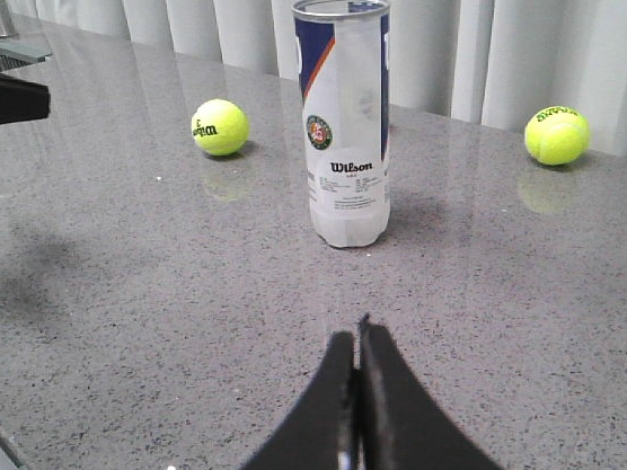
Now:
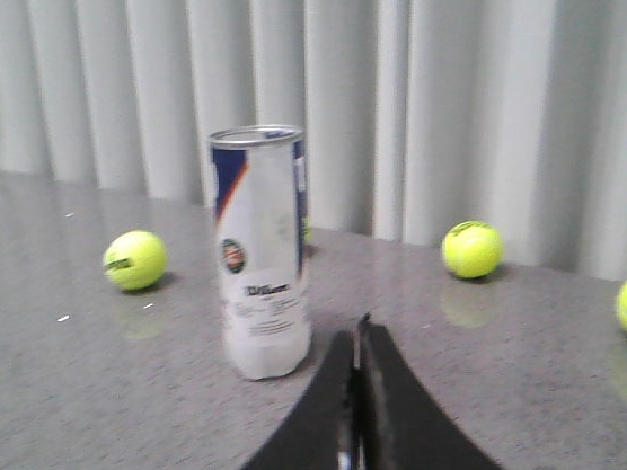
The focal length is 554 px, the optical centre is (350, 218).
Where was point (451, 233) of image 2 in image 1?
[535, 119]
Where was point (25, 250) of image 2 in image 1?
[113, 111]
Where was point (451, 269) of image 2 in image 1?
[532, 155]
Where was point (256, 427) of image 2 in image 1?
[343, 289]
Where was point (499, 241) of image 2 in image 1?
[585, 129]
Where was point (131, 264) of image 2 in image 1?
[216, 131]
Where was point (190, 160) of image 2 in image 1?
[264, 27]
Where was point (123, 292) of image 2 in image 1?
[209, 157]
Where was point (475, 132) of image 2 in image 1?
[576, 8]
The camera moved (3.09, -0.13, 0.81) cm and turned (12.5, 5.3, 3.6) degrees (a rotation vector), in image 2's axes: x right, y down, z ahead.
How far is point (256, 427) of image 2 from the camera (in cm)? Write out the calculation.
Same point in image 1: (343, 289)
Lens distortion: small
With the camera's turn undone = (343, 289) rotated by (-12.5, -5.3, -3.6) degrees = (298, 420)
Parallax in x = 298 - 256 = 42 px
Pixels from centre = 298 - 350 = -52 px
Depth = (focal length · move right - pixels from centre · move ahead) / parallax = (554 · 3.09 - (-52) · 0.81) / 42 = (1711.86 - (-42.12)) / 42 = 1753.98 / 42 = 41.8 cm
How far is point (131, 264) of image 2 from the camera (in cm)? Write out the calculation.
Same point in image 1: (216, 131)
Lens distortion: small
With the camera's turn undone = (216, 131) rotated by (-12.5, -5.3, -3.6) degrees = (160, 262)
Parallax in x = 160 - 131 = 29 px
Pixels from centre = 160 - 350 = -190 px
Depth = (focal length · move right - pixels from centre · move ahead) / parallax = (554 · 3.09 - (-190) · 0.81) / 29 = (1711.86 - (-153.9)) / 29 = 1865.76 / 29 = 64.3 cm
